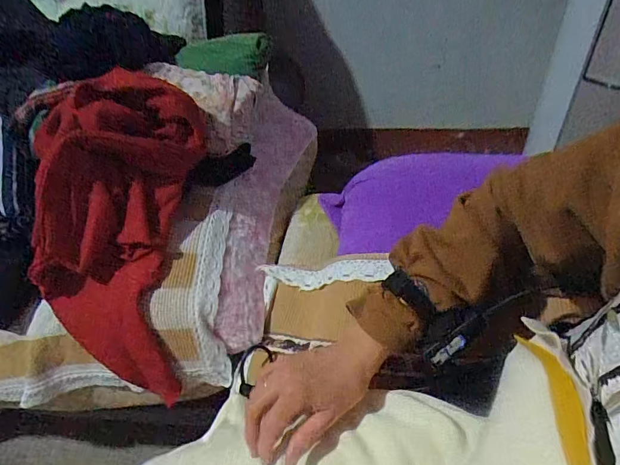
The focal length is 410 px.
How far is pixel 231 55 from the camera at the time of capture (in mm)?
674

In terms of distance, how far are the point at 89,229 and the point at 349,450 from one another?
15.62 inches

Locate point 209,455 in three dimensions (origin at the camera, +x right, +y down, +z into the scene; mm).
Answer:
(-104, 231, 425)

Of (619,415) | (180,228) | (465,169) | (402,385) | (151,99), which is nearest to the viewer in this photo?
(619,415)

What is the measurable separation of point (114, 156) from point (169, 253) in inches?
5.49

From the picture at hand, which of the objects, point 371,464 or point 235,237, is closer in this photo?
point 371,464

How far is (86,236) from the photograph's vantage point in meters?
0.515

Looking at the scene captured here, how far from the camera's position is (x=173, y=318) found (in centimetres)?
52.3

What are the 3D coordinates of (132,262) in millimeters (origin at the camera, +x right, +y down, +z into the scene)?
(-228, 39, 529)

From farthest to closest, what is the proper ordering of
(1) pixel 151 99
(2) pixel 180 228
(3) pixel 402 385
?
(2) pixel 180 228
(1) pixel 151 99
(3) pixel 402 385

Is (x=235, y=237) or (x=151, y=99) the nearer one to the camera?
(x=151, y=99)

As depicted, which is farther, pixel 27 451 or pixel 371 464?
pixel 27 451

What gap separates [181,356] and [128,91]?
1.127 ft

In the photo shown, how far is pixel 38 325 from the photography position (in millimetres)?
574

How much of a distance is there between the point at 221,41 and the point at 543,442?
661 millimetres

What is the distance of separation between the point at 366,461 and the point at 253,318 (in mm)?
238

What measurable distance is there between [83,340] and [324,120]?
720mm

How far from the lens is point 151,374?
541 mm

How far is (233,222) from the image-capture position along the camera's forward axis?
61.3cm

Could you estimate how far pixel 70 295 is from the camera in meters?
0.539

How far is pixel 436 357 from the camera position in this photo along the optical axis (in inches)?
15.62

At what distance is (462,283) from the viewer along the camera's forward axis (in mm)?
391

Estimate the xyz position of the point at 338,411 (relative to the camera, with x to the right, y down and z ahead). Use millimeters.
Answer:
(27, 167, 384)
